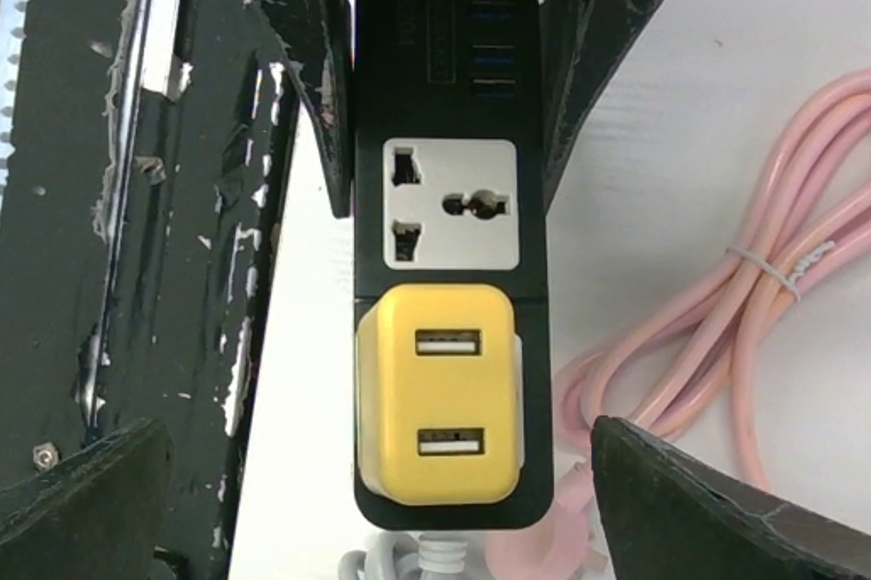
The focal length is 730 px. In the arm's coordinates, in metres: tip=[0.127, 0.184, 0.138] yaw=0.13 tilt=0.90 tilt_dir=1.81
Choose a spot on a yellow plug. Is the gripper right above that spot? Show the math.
Yellow plug: pixel (439, 406)
Going straight down, the gripper lands at: (376, 430)
Error right in the image ≈ 0.014 m
Error up in the image ≈ 0.006 m
Image right, in the arm's axes = (cos(yaw), sin(yaw)) = (cos(0.13), sin(0.13)) = (0.992, 0.130)
Image up, in the arm's axes = (-sin(yaw), cos(yaw)) = (-0.130, 0.992)
Move = error right × image right + error up × image up = 0.014 × (0.992, 0.130) + 0.006 × (-0.130, 0.992) = (0.013, 0.008) m
Target = tip + move = (0.127, 0.184) + (0.013, 0.008) = (0.140, 0.192) m
Length of the move = √(0.013² + 0.008²) = 0.015 m
Lined up (within 0.02 m)? 0.015 < 0.02, so yes
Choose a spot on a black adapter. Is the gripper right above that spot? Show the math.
Black adapter: pixel (449, 236)
Going straight down, the gripper lands at: (376, 430)
Error right in the image ≈ 0.013 m
Error up in the image ≈ 0.045 m
Image right, in the arm's axes = (cos(yaw), sin(yaw)) = (cos(0.13), sin(0.13)) = (0.992, 0.130)
Image up, in the arm's axes = (-sin(yaw), cos(yaw)) = (-0.130, 0.992)
Move = error right × image right + error up × image up = 0.013 × (0.992, 0.130) + 0.045 × (-0.130, 0.992) = (0.007, 0.046) m
Target = tip + move = (0.127, 0.184) + (0.007, 0.046) = (0.134, 0.230) m
Length of the move = √(0.007² + 0.046²) = 0.047 m
Lined up (within 0.02 m)? 0.047 ≥ 0.02, so no
